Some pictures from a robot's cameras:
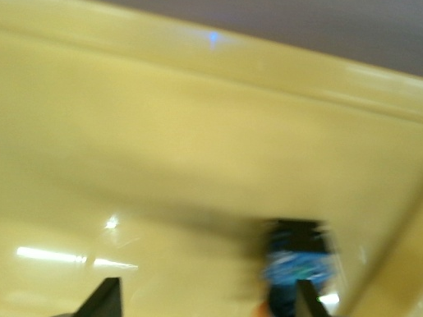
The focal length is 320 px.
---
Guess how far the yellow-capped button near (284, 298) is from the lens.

Its depth is about 18.1cm.

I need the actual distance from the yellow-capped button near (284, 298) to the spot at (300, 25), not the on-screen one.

roughly 14.7cm

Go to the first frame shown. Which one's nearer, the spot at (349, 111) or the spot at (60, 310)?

Looks like the spot at (349, 111).

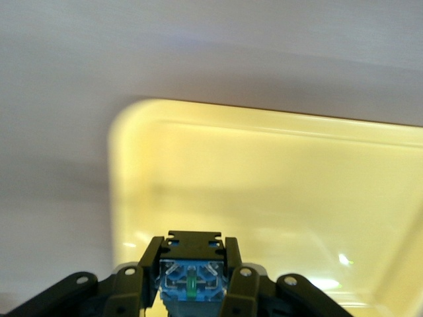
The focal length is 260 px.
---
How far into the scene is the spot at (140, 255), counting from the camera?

23.9cm from the camera.

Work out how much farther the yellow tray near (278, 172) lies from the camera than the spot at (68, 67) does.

Looks like 4.5cm.

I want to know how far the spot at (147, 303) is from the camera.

12.3cm.

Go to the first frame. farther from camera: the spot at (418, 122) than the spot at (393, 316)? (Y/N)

N

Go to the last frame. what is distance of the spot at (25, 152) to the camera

It's 21.1cm away.

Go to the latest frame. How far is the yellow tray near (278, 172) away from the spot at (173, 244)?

Straight line: 12.6cm.

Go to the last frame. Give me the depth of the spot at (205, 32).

That's 18.5cm.

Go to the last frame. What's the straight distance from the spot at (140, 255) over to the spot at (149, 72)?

Close to 16.4cm.

